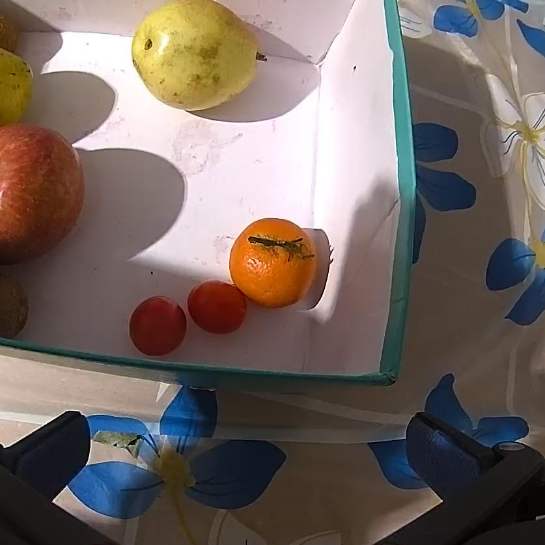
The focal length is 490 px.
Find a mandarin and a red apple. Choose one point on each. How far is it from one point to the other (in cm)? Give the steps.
Mandarin: at (273, 254), depth ≈ 21.3 cm
Red apple: at (17, 186), depth ≈ 18.2 cm
Offset in the image plane ≈ 11.0 cm
Depth offset = 21.3 − 18.2 = 3.1 cm
Distance = √(offset in the image plane² + depth offset²) = √(11.0² + 3.1²) = 11.4 cm
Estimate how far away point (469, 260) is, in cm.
27.0
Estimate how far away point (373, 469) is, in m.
0.23
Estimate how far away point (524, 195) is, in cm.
28.8
